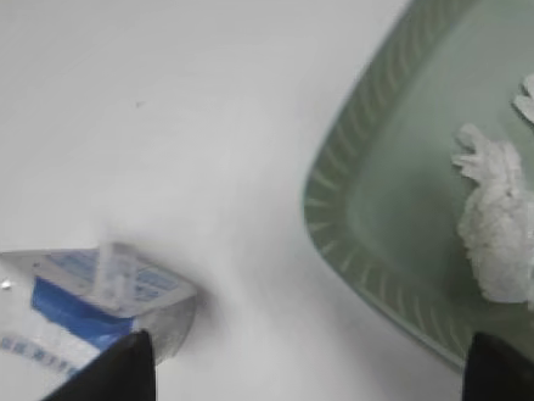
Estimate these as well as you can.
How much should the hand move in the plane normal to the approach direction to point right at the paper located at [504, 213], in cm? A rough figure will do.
It's 11 centimetres right and 4 centimetres down.
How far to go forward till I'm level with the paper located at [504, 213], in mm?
The paper located at [504, 213] is 194 millimetres ahead.
